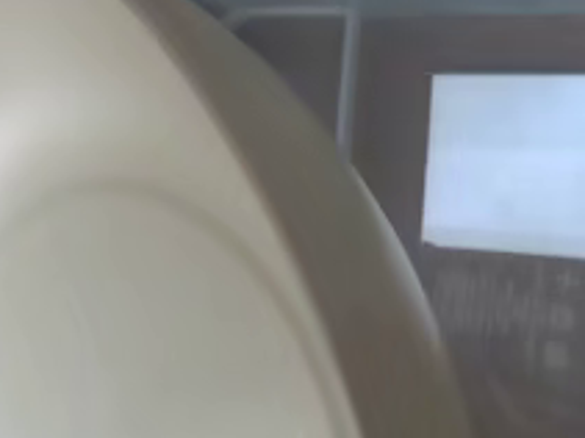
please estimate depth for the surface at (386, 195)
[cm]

about 39.8 centimeters

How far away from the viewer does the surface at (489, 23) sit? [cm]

about 37.5 centimeters

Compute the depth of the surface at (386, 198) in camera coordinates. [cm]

about 39.8 centimeters

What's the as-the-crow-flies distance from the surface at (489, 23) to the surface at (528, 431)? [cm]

about 17.0 centimeters

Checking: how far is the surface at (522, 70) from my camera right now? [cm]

about 36.6 centimeters

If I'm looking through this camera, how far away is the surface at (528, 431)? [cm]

about 35.9 centimeters

